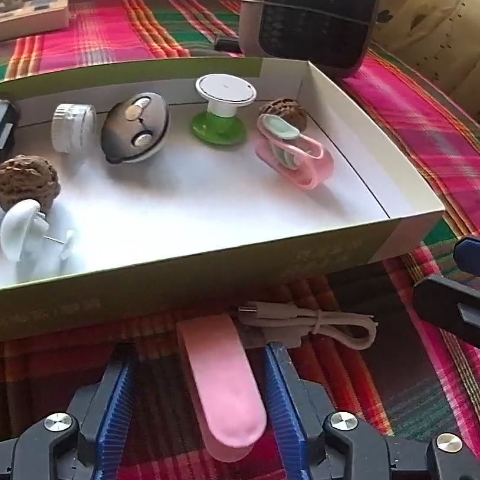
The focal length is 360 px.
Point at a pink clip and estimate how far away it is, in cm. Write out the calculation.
Location: (223, 389)
Edge pixels: (191, 396), (254, 379)
Apparent span = sqrt((254 - 191)**2 + (396 - 379)**2) = 65 px
True span ~ 2.0 cm
Depth = focal length * true span / apparent span = 360 * 2.0 / 65 = 11.1 cm
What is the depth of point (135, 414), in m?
0.117
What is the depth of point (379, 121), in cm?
25.8
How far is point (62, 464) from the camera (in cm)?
6.8
